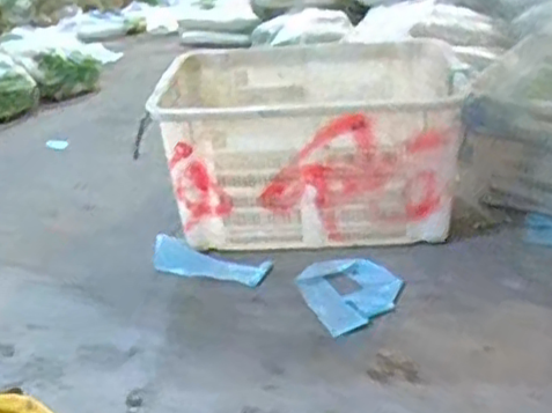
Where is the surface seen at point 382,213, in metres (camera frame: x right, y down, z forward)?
(0.212, 0.014, 1.519)

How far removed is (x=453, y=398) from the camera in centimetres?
120.0

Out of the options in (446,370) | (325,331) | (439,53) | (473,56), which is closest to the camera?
(446,370)

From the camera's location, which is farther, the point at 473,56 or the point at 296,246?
the point at 473,56

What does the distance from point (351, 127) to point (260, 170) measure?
206 millimetres

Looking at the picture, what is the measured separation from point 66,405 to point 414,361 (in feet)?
1.924

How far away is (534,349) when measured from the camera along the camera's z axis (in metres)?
1.305

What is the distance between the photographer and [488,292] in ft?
4.744

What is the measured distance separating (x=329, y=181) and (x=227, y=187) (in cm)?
20.2

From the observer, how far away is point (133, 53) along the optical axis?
2829 mm

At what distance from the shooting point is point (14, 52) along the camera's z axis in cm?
239.6

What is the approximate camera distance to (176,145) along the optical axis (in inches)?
58.21

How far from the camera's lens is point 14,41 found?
7.940 feet

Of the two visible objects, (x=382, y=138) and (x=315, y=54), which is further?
(x=315, y=54)

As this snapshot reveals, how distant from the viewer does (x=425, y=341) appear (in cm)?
133.1

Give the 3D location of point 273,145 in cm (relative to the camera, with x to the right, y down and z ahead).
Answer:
(-0.4, -11.7, 146.2)

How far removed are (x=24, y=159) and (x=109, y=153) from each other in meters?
0.231

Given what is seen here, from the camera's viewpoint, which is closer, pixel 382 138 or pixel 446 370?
pixel 446 370

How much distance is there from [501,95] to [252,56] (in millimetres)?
538

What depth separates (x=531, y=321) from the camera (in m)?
1.345

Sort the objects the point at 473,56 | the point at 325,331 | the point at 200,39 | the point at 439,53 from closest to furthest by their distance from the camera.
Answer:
the point at 325,331 < the point at 439,53 < the point at 473,56 < the point at 200,39

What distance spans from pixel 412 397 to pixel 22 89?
5.348 feet

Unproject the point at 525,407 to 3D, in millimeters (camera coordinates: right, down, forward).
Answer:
(381, 307, 1160)
